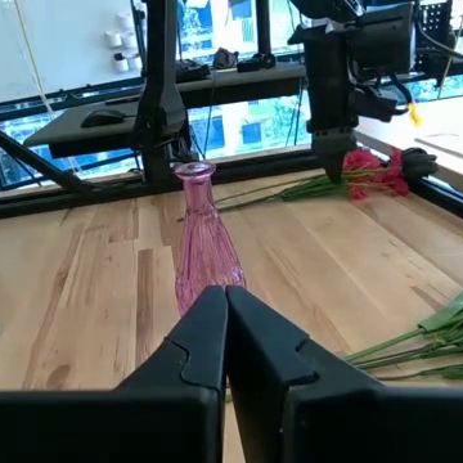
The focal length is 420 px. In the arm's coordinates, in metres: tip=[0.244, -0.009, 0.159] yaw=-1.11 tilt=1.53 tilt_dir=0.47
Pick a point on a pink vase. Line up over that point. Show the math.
Pink vase: at (208, 263)
Where the gripper would land: below the image
Gap right in the image: about -0.006 m
Gap up in the image: about 0.238 m
Image right, in the arm's axes = (cos(yaw), sin(yaw)) = (cos(-1.11), sin(-1.11)) = (0.445, -0.896)
Image up, in the arm's axes = (-sin(yaw), cos(yaw)) = (0.896, 0.445)
Move = gap right * image right + gap up * image up = -0.006 * (0.445, -0.896) + 0.238 * (0.896, 0.445) = (0.211, 0.111) m
New position = tip + move = (0.244, -0.009) + (0.211, 0.111) = (0.455, 0.102) m
Length of the move = sqrt(0.211^2 + 0.111^2) = 0.238 m
Lined up before moving (within 0.02 m)? 0.238 >= 0.02, so no
